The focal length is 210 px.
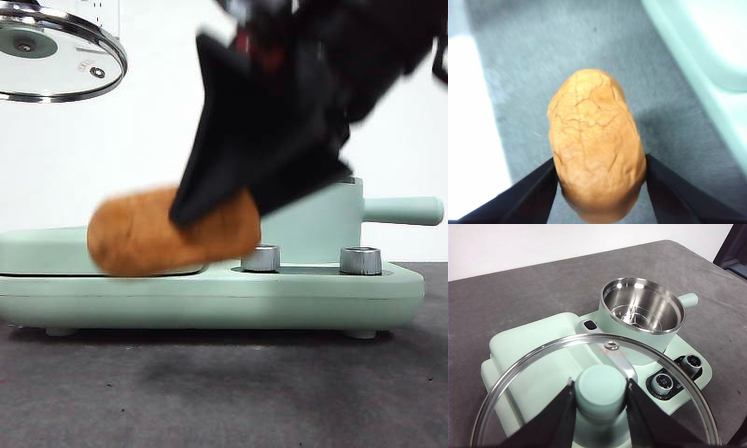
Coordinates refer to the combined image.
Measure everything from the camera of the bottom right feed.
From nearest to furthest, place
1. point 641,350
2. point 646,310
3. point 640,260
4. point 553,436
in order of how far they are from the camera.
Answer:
1. point 553,436
2. point 641,350
3. point 646,310
4. point 640,260

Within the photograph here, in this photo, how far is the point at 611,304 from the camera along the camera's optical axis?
1.407 feet

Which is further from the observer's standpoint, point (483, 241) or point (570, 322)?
point (483, 241)

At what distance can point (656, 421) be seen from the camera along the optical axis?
0.08m

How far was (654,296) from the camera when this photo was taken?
0.44m

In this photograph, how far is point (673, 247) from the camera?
0.95 meters

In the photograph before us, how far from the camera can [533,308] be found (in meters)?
0.53

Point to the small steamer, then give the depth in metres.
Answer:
(642, 312), 0.451 metres

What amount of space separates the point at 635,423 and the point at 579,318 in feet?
1.10

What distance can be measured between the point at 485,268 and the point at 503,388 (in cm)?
54.9

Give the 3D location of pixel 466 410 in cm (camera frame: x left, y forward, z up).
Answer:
(21.9, 34.5, -12.0)

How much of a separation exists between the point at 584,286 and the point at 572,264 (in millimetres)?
123

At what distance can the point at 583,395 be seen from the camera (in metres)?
0.11

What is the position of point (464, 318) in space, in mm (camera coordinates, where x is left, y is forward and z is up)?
(303, 474, 38)

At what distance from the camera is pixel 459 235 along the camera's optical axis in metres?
0.50

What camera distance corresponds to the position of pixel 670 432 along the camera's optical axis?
0.235 ft

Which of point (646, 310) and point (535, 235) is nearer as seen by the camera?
point (646, 310)

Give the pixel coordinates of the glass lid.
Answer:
(531, 364)

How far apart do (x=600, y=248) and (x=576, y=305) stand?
1.121 feet
